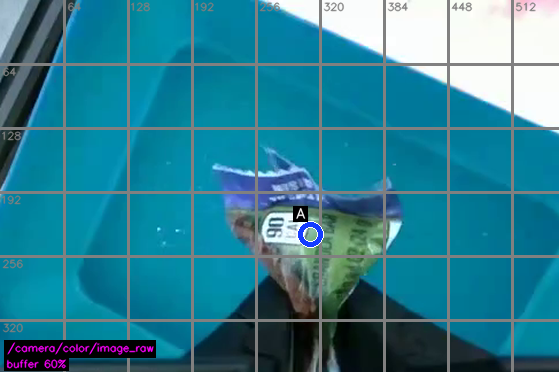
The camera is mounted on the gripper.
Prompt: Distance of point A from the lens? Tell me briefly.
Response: Point A lies at roughly 7.9 centimetres from the camera.

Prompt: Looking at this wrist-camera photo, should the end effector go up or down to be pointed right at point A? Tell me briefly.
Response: Seen from the hand camera, aiming at point A calls for a shift up.

